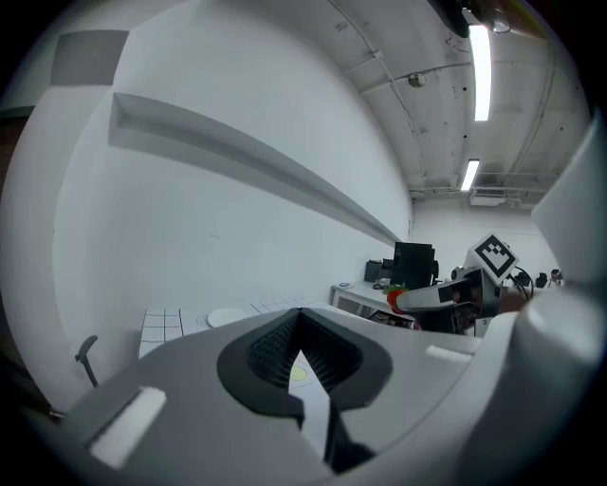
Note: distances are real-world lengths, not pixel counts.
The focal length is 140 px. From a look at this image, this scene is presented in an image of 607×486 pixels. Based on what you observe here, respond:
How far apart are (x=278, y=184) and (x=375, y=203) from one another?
110.1 cm

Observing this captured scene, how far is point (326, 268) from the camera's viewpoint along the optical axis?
113.0 centimetres

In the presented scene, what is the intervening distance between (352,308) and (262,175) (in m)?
1.66

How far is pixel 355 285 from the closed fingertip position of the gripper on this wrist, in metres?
1.39

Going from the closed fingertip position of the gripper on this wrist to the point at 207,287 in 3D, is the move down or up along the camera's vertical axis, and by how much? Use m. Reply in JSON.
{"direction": "down", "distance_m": 0.159}

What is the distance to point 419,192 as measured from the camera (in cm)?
318.1

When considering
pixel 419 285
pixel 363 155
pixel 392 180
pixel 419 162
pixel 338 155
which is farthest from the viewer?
pixel 419 162

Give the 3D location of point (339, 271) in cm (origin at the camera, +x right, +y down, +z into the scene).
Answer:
(33.3, 28.5, 125.5)

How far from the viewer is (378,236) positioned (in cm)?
191.8

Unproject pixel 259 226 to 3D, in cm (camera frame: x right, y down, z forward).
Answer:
(-22.5, -7.4, 73.0)

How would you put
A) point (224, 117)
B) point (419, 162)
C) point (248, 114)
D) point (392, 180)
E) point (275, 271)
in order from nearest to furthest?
1. point (224, 117)
2. point (248, 114)
3. point (275, 271)
4. point (392, 180)
5. point (419, 162)

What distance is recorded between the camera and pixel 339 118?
92.6 centimetres

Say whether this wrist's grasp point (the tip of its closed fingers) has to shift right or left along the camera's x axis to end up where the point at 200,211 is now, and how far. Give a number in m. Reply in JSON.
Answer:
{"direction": "left", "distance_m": 0.446}

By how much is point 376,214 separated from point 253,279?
135.8cm

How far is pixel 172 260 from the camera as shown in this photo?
18.31 inches

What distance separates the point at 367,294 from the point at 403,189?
2806 mm

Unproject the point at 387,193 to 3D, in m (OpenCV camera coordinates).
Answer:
(1.164, -0.649, 1.736)

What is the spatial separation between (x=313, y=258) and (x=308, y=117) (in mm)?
935

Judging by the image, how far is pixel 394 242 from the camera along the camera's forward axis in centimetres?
259.0

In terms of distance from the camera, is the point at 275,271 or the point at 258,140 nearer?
the point at 258,140

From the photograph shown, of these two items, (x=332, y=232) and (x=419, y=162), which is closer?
(x=332, y=232)

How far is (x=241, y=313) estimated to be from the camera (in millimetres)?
488

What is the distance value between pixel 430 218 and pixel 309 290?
4.56 m

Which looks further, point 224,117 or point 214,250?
point 214,250

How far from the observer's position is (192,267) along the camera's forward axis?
52.1 cm

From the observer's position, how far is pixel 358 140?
1133mm

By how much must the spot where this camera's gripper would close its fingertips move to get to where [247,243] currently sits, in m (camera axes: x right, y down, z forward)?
(-0.284, -0.039, 0.580)
